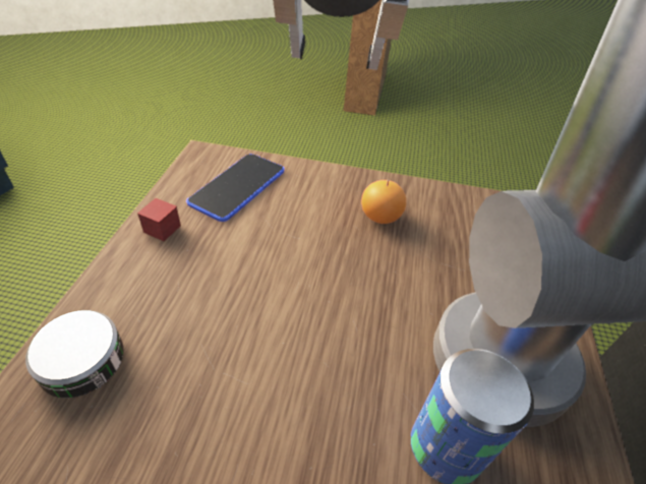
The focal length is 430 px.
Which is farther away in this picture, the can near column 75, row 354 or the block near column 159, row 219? block
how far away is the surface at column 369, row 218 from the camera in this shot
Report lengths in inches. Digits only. 24.2
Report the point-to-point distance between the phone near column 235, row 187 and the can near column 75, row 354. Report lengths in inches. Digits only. 12.9
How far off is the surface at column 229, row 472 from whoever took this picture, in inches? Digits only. 15.1
